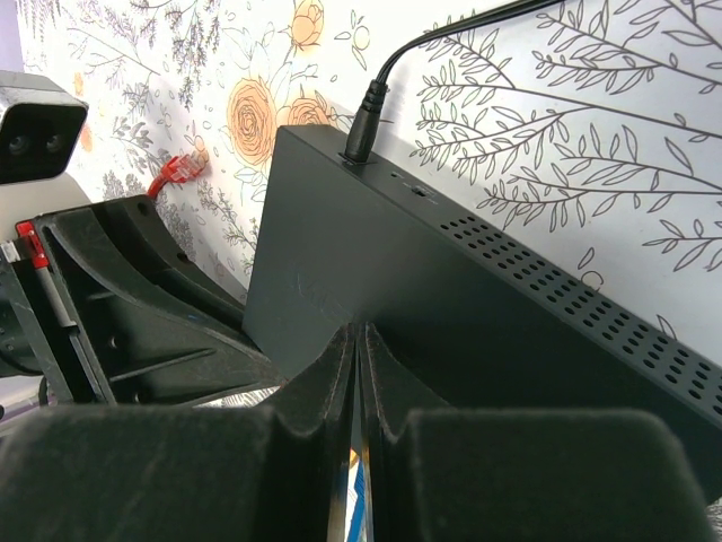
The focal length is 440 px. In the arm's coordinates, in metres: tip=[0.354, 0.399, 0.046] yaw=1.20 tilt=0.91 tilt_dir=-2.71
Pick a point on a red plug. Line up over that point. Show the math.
Red plug: at (184, 168)
Spot straight below the gripper: (409, 310)
Gap right in the picture ~ -0.158 m
Gap up in the picture ~ 0.047 m
Picture right, in the arm's axes = (cos(yaw), sin(yaw)) = (cos(1.20), sin(1.20)) = (0.362, 0.932)
Picture up, in the arm's axes = (-sin(yaw), cos(yaw)) = (-0.932, 0.362)
Move = gap right * picture right + gap up * picture up = -0.158 * (0.362, 0.932) + 0.047 * (-0.932, 0.362) = (-0.101, -0.130) m
Goal = tip + move = (0.354, 0.399) + (-0.101, -0.130) = (0.253, 0.269) m
Distance to move = sqrt((-0.101)**2 + (-0.130)**2) = 0.165 m
Lined up to begin with (within 0.02 m)? 0.165 >= 0.02, so no
